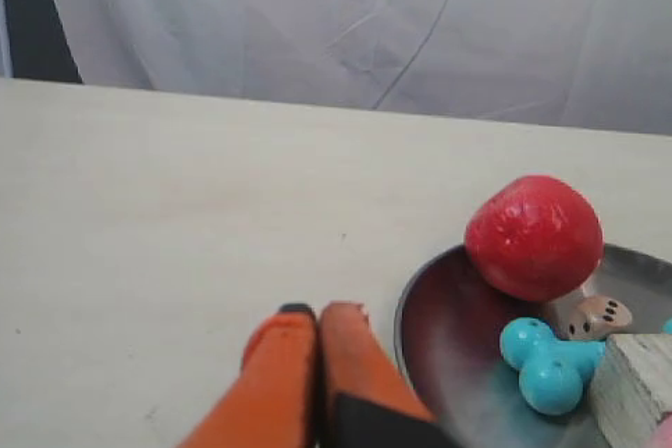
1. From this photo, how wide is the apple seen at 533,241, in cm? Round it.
Something like 8 cm.
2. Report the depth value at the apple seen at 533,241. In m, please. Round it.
It's 0.41 m away.
